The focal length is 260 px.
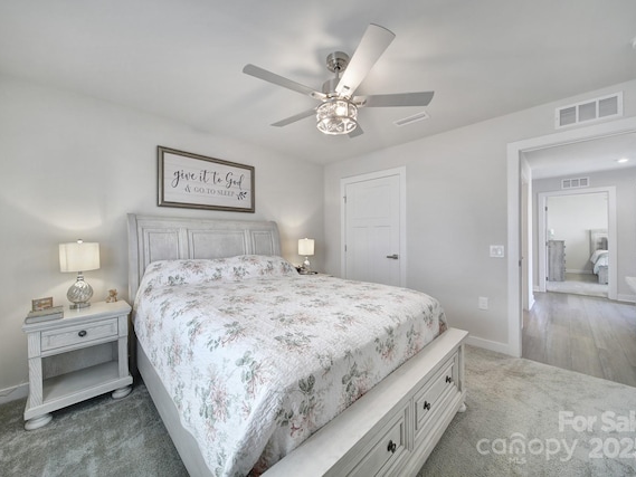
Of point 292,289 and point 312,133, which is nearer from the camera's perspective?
point 292,289

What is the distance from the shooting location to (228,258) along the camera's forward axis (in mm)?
2886

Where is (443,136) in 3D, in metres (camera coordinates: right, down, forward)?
(1.52, -1.23, 3.20)

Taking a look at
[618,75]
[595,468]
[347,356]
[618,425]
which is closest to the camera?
[347,356]

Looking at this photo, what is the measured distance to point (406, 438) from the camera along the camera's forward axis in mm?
1307

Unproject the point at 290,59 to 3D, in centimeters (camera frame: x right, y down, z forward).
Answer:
(-20, -127, 187)

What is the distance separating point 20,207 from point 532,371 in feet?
15.0

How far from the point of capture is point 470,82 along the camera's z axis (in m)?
2.17

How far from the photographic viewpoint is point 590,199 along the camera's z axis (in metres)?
7.60

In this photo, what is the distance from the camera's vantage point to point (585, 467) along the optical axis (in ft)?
4.71

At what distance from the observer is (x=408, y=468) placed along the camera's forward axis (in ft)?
4.22

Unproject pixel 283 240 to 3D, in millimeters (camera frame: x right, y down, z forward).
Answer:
(-517, 33, 3932)

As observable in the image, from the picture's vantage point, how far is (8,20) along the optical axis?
155 centimetres

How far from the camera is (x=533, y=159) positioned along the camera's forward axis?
402 cm

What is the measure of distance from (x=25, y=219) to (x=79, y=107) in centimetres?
106

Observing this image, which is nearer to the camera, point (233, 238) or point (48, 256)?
point (48, 256)

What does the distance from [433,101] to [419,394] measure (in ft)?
7.92

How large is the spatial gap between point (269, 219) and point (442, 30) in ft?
9.09

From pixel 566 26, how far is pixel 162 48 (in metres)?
2.56

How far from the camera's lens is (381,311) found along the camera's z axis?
5.13ft

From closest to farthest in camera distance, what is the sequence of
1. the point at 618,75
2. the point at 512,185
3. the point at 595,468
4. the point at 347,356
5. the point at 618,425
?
1. the point at 347,356
2. the point at 595,468
3. the point at 618,425
4. the point at 618,75
5. the point at 512,185

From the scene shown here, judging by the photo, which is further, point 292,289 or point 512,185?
point 512,185

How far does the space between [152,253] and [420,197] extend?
10.3 feet
